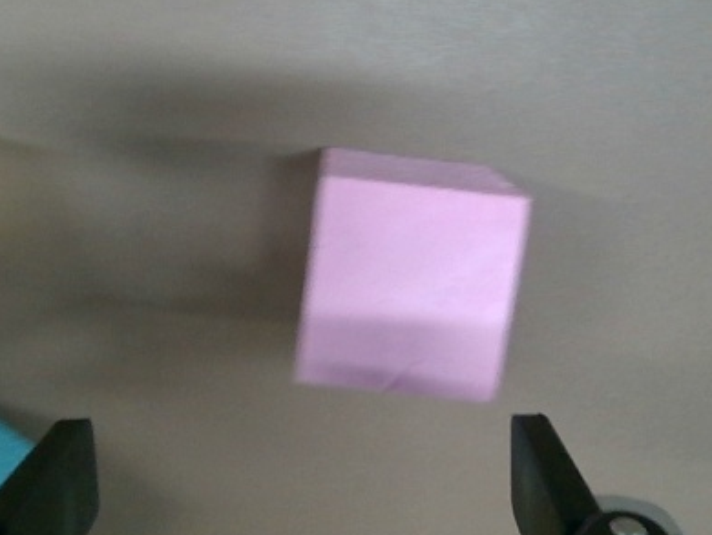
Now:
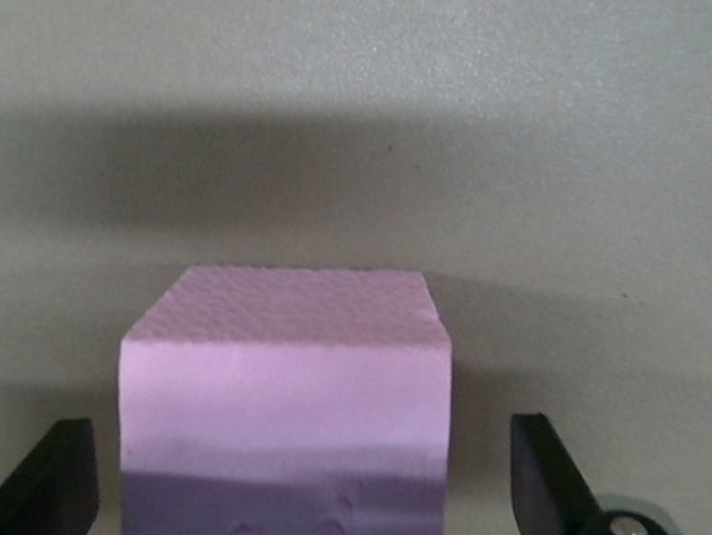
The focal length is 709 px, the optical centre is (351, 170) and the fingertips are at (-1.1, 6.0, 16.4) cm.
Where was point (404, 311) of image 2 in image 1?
[490, 183]
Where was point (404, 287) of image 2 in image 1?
[480, 172]
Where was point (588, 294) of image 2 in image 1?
[610, 198]
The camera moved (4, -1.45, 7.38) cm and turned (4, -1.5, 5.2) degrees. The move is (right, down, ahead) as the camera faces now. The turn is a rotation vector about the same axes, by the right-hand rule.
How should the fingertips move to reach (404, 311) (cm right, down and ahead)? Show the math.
Same point in image 1: (490, 183)
Lens distortion: small
Corrected for the turn = (490, 183) rotated by (-4, 1.5, -5.2) degrees = (513, 219)
Parallax in x = 513 − 404 = 109 px
Pixels from centre = 513 − 351 = 162 px
Depth = (focal length × move right − pixels from centre × move ahead) ÷ parallax = (709 × 4 − 162 × 7.38) ÷ 109 = (2836 − 1195.56) ÷ 109 = 1640.44 ÷ 109 = 15.0 cm
Right of the camera = (x − centre x) × depth ÷ focal length = (404 − 351) × 15.0 ÷ 709 = 1.1 cm
Down from the camera = (y − centre y) × depth ÷ focal length = (311 − 170) × 15.0 ÷ 709 = 3.0 cm
From the fingertips = (right, down, depth) − fingertips = (1.1, 3.0, 15.0) − (-1.1, 6.0, 16.4) = (2.2, -3.0, -1.4) cm
Between the fingers? no
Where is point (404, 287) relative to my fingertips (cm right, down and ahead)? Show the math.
Same point in image 1: (480, 172)
Lens distortion: small
Corrected for the turn = (480, 172) rotated by (-4, 1.5, -5.2) degrees = (501, 209)
Parallax in x = 501 − 404 = 97 px
Pixels from centre = 501 − 351 = 150 px
Depth = (focal length × move right − pixels from centre × move ahead) ÷ parallax = (709 × 4 − 150 × 7.38) ÷ 97 = (2836 − 1107) ÷ 97 = 1729 ÷ 97 = 17.8 cm
Right of the camera = (x − centre x) × depth ÷ focal length = (404 − 351) × 17.8 ÷ 709 = 1.3 cm
Down from the camera = (y − centre y) × depth ÷ focal length = (287 − 170) × 17.8 ÷ 709 = 2.9 cm
From the fingertips = (right, down, depth) − fingertips = (1.3, 2.9, 17.8) − (-1.1, 6.0, 16.4) = (2.4, -3.1, 1.4) cm
Between the fingers? no
